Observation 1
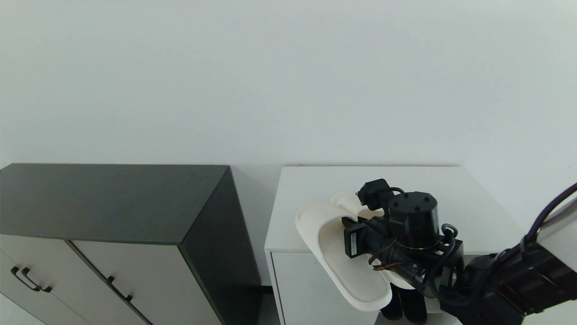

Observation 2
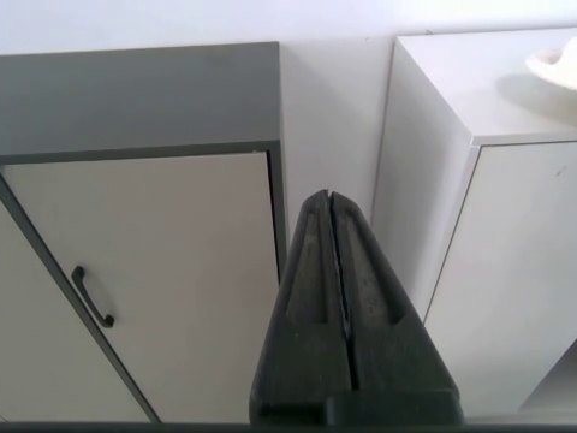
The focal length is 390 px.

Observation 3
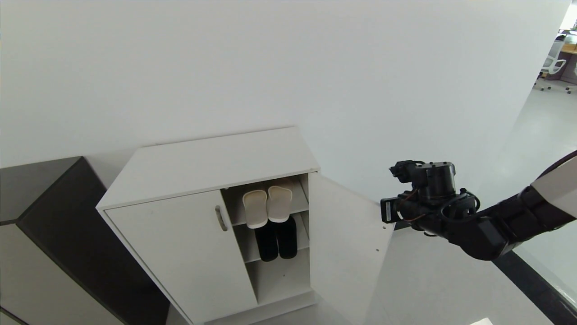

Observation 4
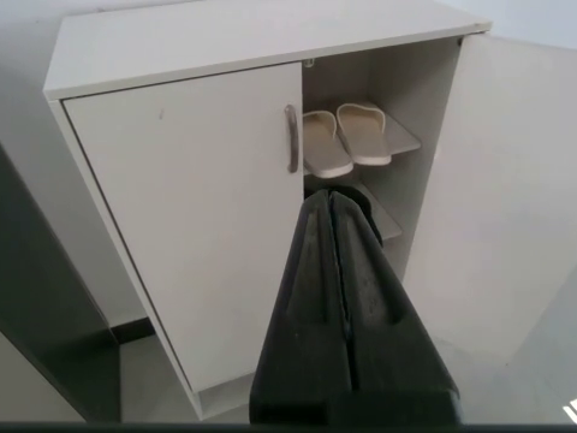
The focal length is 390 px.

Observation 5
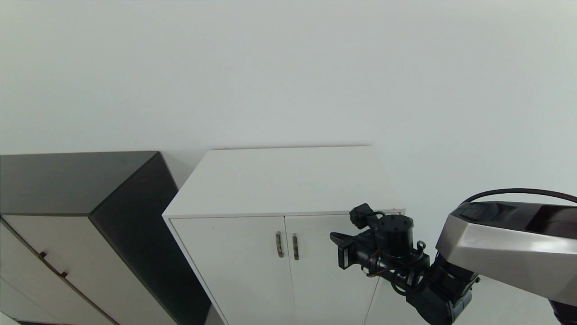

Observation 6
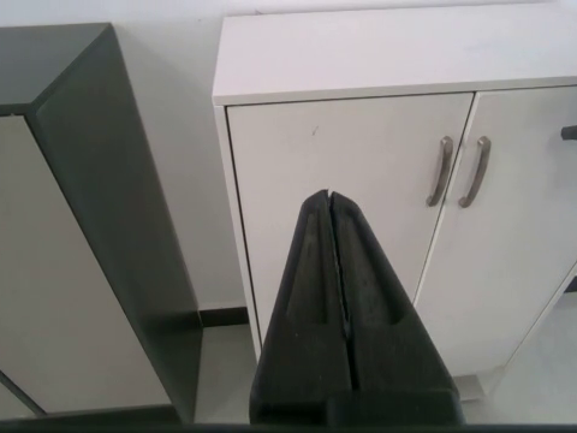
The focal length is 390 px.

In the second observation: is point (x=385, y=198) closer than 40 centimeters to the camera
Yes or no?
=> No
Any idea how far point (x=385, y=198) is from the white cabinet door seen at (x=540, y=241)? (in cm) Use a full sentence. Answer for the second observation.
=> distance from point (x=385, y=198) to the white cabinet door seen at (x=540, y=241) is roughly 26.8 centimeters
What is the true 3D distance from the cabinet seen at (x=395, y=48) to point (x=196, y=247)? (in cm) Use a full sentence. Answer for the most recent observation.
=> The distance from the cabinet seen at (x=395, y=48) to point (x=196, y=247) is 61.9 centimeters.
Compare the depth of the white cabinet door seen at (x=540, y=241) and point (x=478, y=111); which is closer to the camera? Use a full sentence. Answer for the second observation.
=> Comparing how far the white cabinet door seen at (x=540, y=241) and point (x=478, y=111) are from the camera, the nearer is point (x=478, y=111).
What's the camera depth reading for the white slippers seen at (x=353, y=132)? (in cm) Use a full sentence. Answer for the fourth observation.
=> The depth at the white slippers seen at (x=353, y=132) is 71.4 centimeters.
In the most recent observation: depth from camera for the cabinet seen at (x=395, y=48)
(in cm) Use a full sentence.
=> The cabinet seen at (x=395, y=48) sits 47.8 centimeters from the camera.
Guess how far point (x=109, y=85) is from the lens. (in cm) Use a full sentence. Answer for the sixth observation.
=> Looking through the camera, point (x=109, y=85) is about 58.1 centimeters away.
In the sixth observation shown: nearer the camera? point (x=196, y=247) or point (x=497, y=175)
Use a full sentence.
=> Of point (x=196, y=247) and point (x=497, y=175), the one in front from the camera's view is point (x=497, y=175).
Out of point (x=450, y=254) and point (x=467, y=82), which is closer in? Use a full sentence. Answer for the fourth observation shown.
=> Of point (x=450, y=254) and point (x=467, y=82), the camera is closer to point (x=467, y=82).
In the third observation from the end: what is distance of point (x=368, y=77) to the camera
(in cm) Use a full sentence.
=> Point (x=368, y=77) lies at roughly 85.0 centimeters from the camera.
